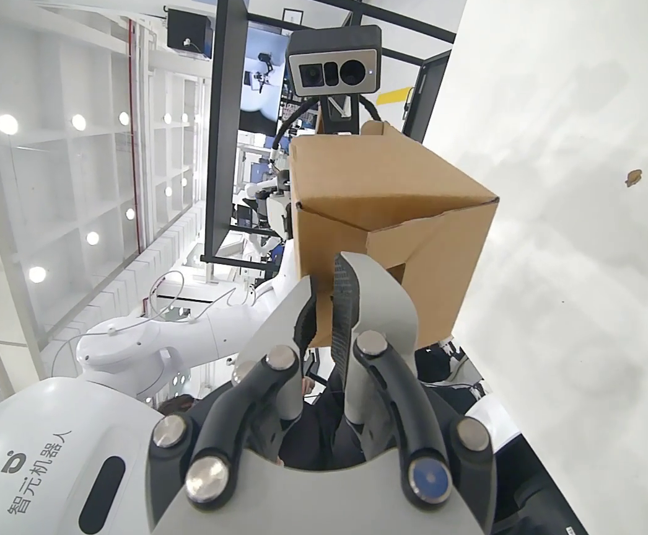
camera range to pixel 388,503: 5.5 centimetres
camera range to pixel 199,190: 617.7 centimetres
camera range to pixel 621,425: 20.2 centimetres
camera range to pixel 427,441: 6.2 centimetres
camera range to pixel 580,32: 26.5 centimetres
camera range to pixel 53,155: 348.8 centimetres
